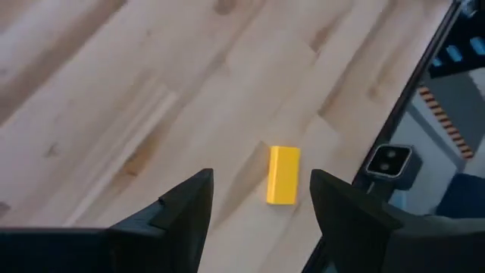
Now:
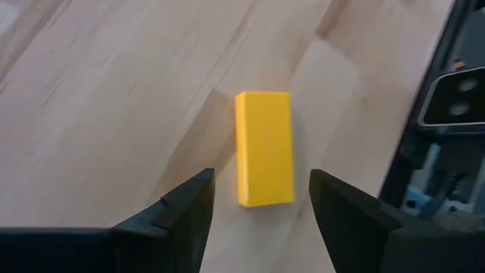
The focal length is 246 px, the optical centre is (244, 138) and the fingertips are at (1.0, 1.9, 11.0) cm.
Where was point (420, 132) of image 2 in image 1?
[365, 175]
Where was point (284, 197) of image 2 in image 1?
[292, 201]
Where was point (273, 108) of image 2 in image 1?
[290, 155]
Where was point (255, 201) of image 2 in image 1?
[278, 202]
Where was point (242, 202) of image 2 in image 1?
[270, 201]
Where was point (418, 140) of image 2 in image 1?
[363, 179]
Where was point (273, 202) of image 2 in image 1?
[284, 202]
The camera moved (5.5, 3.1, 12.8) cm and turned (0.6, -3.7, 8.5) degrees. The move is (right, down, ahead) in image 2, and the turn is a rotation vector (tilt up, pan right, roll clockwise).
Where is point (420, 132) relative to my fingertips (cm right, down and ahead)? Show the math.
Match in image 1: (365, 175)
Lens distortion: small
Corrected for the turn = (365, 175) rotated by (-0.6, 3.7, -8.5) degrees = (390, 159)
Shift in x = 390 − 420 = -30 px
Pixels from centre = 390 − 244 = 146 px
Depth = (focal length × move right − pixels from centre × move ahead) ÷ shift = (246 × 5.5 − 146 × 12.8) ÷ (-30) = (1353 − 1868.8) ÷ (-30) = -515.8 ÷ (-30) = 17.2 cm
Right of the camera = (x − centre x) × depth ÷ focal length = (420 − 244) × 17.2 ÷ 246 = 12.3 cm
Down from the camera = (y − centre y) × depth ÷ focal length = (132 − 138) × 17.2 ÷ 246 = -0.4 cm
Offset = (right, down, depth) − fingertips = (12.3, -0.4, 17.2) − (1.0, 1.9, 11.0) = (11.3, -2.3, 6.2) cm
Would closing now pinch that exact spot? no
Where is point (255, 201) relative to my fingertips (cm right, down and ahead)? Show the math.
Match in image 1: (278, 202)
Lens distortion: small
Corrected for the turn = (278, 202) rotated by (-0.6, 3.7, -8.5) degrees = (304, 199)
Shift in x = 304 − 255 = 49 px
Pixels from centre = 304 − 244 = 60 px
Depth = (focal length × move right − pixels from centre × move ahead) ÷ shift = (246 × 5.5 − 60 × 12.8) ÷ 49 = (1353 − 768) ÷ 49 = 585 ÷ 49 = 11.9 cm
Right of the camera = (x − centre x) × depth ÷ focal length = (255 − 244) × 11.9 ÷ 246 = 0.5 cm
Down from the camera = (y − centre y) × depth ÷ focal length = (201 − 138) × 11.9 ÷ 246 = 3.0 cm
Offset = (right, down, depth) − fingertips = (0.5, 3.0, 11.9) − (1.0, 1.9, 11.0) = (-0.5, 1.1, 0.9) cm
Would closing now pinch that exact spot? maybe
